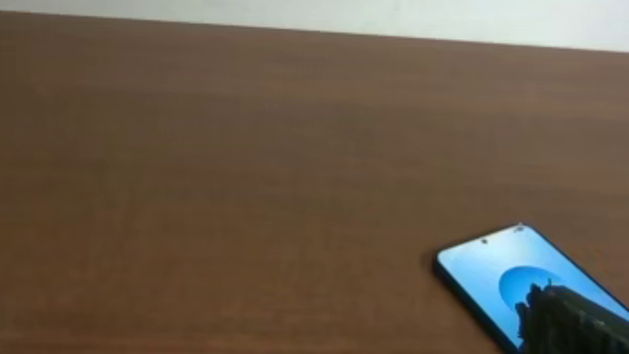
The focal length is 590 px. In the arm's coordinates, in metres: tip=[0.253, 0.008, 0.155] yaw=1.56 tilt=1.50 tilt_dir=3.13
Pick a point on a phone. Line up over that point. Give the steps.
Phone: at (492, 266)
Going straight down, the gripper lands: below the picture
Offset right in the picture ≈ 0.138 m
Offset up in the picture ≈ 0.179 m
Picture right, in the arm's axes = (cos(yaw), sin(yaw)) = (cos(1.56), sin(1.56)) = (0.011, 1.000)
Picture up, in the arm's axes = (-sin(yaw), cos(yaw)) = (-1.000, 0.011)
Move = offset right × picture right + offset up × picture up = 0.138 × (0.011, 1.000) + 0.179 × (-1.000, 0.011) = (-0.177, 0.140) m
Target = tip + move = (0.253, 0.008) + (-0.177, 0.140) = (0.076, 0.148) m
Length of the move = √((-0.177)² + 0.140²) = 0.226 m
Already lined up (within 0.02 m)? 0.226 ≥ 0.02, so no
